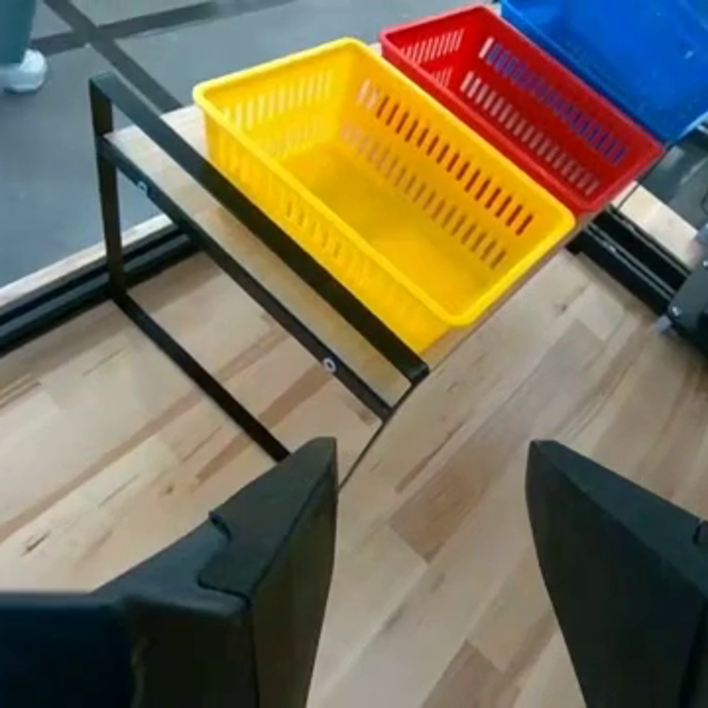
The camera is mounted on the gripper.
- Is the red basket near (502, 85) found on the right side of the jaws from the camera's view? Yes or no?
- Yes.
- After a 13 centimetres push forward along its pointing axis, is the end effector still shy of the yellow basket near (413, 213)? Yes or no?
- Yes.
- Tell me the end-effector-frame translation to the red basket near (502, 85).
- 6.8 centimetres to the right / 8.4 centimetres up / 37.6 centimetres forward.
